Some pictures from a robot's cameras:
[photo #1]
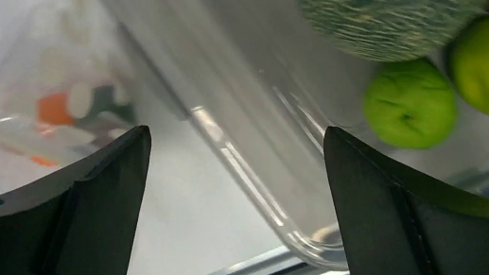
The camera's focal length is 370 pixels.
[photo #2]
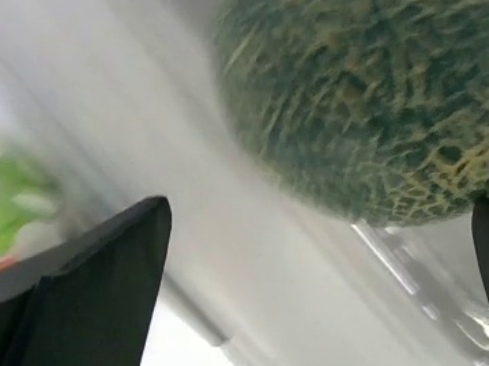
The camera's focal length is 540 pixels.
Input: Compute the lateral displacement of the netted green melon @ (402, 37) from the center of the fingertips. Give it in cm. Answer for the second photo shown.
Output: For the netted green melon @ (402, 37): 1.9 cm to the right.
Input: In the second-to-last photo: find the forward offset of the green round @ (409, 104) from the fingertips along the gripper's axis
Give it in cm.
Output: Approximately 7.4 cm.
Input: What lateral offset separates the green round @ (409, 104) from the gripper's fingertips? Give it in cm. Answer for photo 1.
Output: Just about 11.9 cm to the right.
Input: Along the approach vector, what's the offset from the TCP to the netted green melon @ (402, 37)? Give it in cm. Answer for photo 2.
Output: Approx. 1.4 cm.
